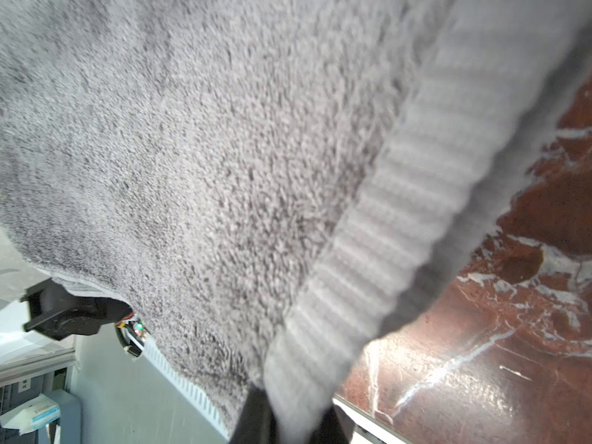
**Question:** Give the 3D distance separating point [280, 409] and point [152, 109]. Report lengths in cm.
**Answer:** ~12.3 cm.

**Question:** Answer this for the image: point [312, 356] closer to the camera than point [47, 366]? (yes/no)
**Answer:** Yes.

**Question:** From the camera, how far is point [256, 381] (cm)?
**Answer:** ~7.8 cm.

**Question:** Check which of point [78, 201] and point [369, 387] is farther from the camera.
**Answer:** Point [369, 387].

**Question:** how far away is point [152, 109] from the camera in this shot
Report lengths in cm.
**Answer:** ~11.2 cm.

